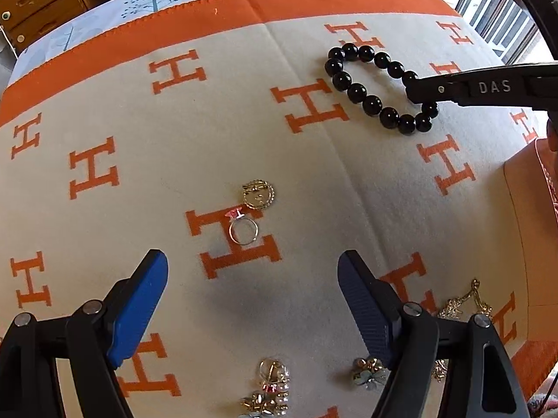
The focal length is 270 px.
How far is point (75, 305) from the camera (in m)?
0.145
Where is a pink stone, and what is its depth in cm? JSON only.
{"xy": [243, 226], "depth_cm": 16.0}
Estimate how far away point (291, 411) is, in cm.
11.8
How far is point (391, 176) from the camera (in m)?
0.166
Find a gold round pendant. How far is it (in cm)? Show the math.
Location: (259, 194)
Edges: (242, 194), (275, 194)
Size in pixels = 275 - 242 = 33 px
Actual size: about 2.0 cm
Depth = focal length * actual size / size in pixels = 270 * 2.0 / 33 = 16.4 cm
